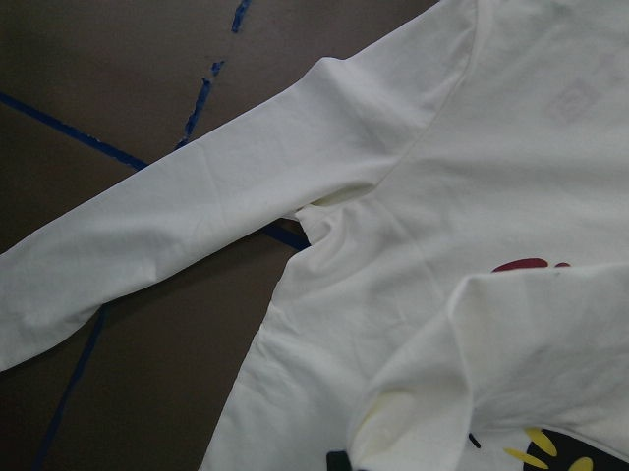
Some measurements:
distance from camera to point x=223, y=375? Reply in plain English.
Approximately 13.6in.
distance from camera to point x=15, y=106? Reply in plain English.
Approximately 20.6in.
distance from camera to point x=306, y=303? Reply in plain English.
Approximately 12.9in.
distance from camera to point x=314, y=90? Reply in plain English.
Approximately 14.1in.
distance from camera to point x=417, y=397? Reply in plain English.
Approximately 7.9in.
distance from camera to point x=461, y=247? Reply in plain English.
Approximately 11.5in.
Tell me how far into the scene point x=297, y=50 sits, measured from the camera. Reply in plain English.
Its depth is about 14.7in.
